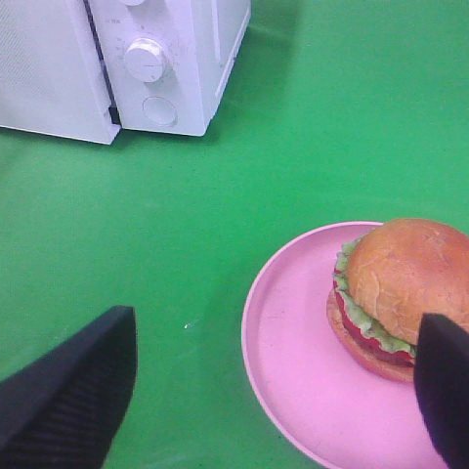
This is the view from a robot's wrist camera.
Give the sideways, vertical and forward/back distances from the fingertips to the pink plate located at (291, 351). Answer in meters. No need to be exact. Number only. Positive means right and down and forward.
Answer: [0.01, 0.16, 0.22]
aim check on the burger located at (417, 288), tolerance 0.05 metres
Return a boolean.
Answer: false
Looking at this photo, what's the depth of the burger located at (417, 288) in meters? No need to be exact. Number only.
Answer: 0.31
